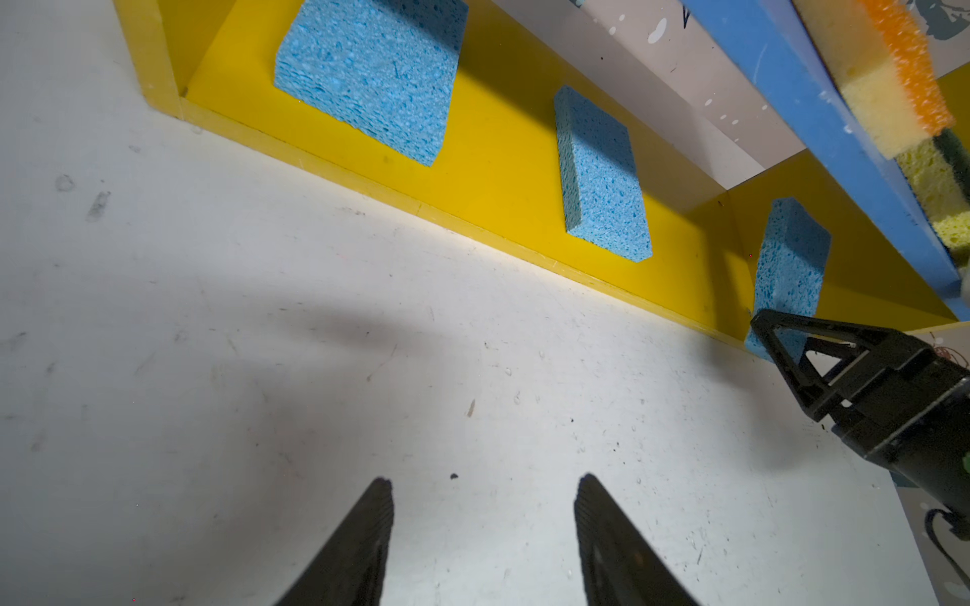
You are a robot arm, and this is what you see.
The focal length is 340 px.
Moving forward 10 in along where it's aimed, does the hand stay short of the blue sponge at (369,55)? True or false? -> False
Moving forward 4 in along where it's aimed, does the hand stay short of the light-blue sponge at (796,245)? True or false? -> True
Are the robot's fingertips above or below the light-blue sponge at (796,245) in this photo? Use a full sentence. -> The robot's fingertips appear below the light-blue sponge at (796,245) in the photo.
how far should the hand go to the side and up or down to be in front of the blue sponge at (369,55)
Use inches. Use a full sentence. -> To center the blue sponge at (369,55) on the tool axis, the gripper moves 2.2 in left and 4.4 in up.
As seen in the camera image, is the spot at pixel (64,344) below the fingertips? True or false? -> False.
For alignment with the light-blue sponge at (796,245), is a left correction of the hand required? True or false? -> False
